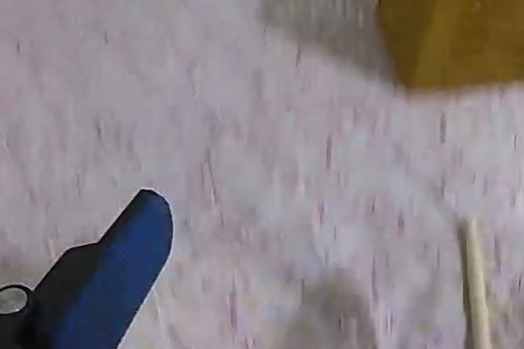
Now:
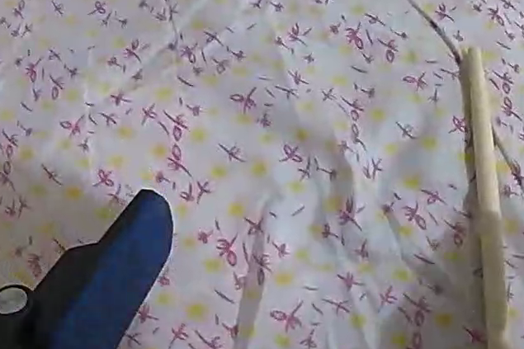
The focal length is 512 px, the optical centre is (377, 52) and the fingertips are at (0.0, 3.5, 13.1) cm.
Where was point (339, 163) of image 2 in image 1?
[364, 317]
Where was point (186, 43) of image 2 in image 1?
[233, 225]
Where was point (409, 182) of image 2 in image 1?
[418, 330]
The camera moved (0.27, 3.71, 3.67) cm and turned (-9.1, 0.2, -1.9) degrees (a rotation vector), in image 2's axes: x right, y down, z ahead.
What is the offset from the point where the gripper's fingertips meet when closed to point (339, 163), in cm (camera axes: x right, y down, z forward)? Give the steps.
In image 1: (364, 317)
Lens distortion: too large to triangulate
Estimated depth: about 14.3 cm
Right of the camera = (x - centre x) * depth / focal length = (339 - 377) * 14.3 / 512 = -1.1 cm
Down from the camera = (y - centre y) * depth / focal length = (163 - 52) * 14.3 / 512 = 3.1 cm
Offset = (right, down, depth) - fingertips = (-1.1, 3.1, 14.3) - (0.0, 3.5, 13.1) = (-1.1, -0.4, 1.2) cm
Between the fingers? maybe
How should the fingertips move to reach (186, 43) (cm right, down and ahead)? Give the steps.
In image 1: (233, 225)
Lens distortion: too large to triangulate
Estimated depth: about 15.9 cm
Right of the camera: about -6.2 cm
Down from the camera: about -0.3 cm
Offset = (right, down, depth) - fingertips = (-6.2, -0.3, 15.9) - (0.0, 3.5, 13.1) = (-6.2, -3.8, 2.8) cm
Between the fingers? no
